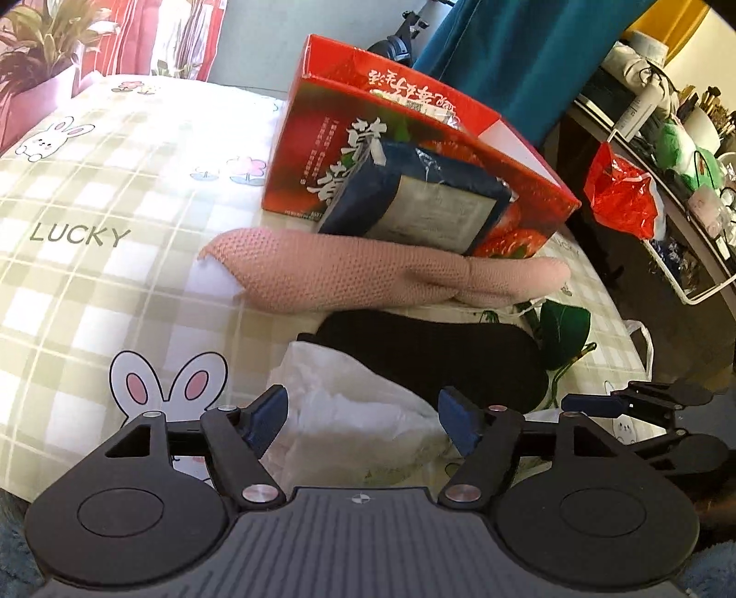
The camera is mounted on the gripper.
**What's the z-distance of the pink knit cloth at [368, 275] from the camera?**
It's about 23.3 cm away.

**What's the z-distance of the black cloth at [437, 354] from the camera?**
It's about 25.7 cm away.

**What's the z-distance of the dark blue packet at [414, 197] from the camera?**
It's about 23.2 cm away.

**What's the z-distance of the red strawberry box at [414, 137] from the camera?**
It's about 23.7 cm away.

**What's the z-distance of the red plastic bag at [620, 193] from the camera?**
It's about 41.4 cm away.

